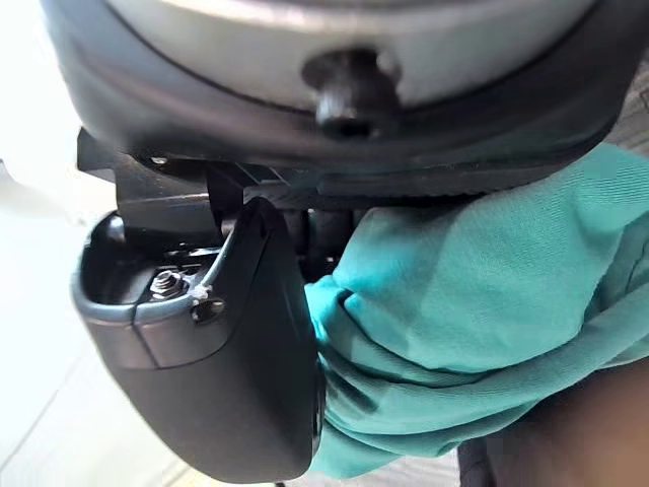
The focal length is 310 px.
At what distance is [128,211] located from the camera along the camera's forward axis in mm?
60

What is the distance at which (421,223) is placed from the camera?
0.082 metres

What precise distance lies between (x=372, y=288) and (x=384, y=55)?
63mm

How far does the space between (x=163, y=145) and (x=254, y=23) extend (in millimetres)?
26

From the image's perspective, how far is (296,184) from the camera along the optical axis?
0.247ft

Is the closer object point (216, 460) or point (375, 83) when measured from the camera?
point (375, 83)

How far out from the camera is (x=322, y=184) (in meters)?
0.069

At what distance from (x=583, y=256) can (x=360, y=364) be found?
6.6cm

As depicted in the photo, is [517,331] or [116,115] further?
[517,331]

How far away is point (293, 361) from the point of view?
0.243ft

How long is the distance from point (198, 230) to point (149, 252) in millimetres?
12

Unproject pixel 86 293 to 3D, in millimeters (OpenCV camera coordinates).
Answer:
(-43, 8, 54)

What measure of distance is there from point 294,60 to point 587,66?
4.2 centimetres

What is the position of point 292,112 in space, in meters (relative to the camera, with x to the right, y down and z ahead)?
(-0.006, -0.021, 0.047)

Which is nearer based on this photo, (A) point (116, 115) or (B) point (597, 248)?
(A) point (116, 115)

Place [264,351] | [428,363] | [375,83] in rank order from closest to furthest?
[375,83]
[264,351]
[428,363]

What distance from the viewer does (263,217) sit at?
0.068 metres

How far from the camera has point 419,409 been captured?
0.092m

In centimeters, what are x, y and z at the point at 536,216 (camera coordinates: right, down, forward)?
(4.7, -0.7, 7.0)

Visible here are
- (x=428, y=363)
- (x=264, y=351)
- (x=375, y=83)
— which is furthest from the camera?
(x=428, y=363)

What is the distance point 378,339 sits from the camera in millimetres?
90

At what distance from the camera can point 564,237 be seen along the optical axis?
71 mm
